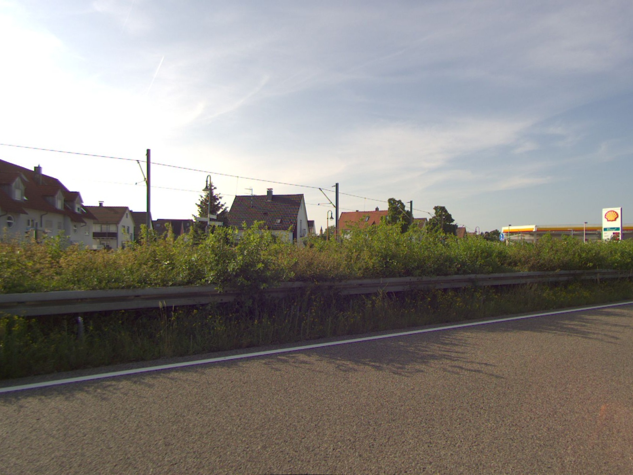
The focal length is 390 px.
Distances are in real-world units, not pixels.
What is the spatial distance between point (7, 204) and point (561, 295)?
144 ft

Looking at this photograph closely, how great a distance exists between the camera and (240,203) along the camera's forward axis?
52.5 metres

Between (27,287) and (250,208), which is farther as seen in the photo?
(250,208)

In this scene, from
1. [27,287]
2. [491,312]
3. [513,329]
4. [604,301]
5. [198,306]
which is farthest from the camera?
[604,301]

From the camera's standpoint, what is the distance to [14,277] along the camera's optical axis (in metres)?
5.26

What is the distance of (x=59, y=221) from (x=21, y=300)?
51.9 m

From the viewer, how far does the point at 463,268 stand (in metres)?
9.01

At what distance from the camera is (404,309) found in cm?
765

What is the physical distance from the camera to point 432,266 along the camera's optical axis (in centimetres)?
860

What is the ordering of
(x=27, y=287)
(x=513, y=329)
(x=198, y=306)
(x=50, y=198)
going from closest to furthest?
(x=27, y=287) < (x=198, y=306) < (x=513, y=329) < (x=50, y=198)

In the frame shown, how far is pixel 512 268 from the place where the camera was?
33.7 ft

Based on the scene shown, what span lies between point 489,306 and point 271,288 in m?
5.09

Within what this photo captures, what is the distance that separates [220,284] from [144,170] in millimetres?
18611

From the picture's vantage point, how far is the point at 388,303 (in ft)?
25.5

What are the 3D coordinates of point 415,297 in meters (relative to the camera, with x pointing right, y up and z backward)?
(2.05, -1.19, -8.17)

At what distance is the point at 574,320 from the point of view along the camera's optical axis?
7.62m

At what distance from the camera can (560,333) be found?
6.55 meters

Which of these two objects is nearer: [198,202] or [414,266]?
[414,266]

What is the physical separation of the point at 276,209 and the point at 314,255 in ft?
140

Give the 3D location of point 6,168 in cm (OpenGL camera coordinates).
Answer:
(-3161, 676, -3864)

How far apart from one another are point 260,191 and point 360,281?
47.3m

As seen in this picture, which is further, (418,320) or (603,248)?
(603,248)

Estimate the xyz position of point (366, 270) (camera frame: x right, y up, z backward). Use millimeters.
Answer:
(996, -624, -7790)
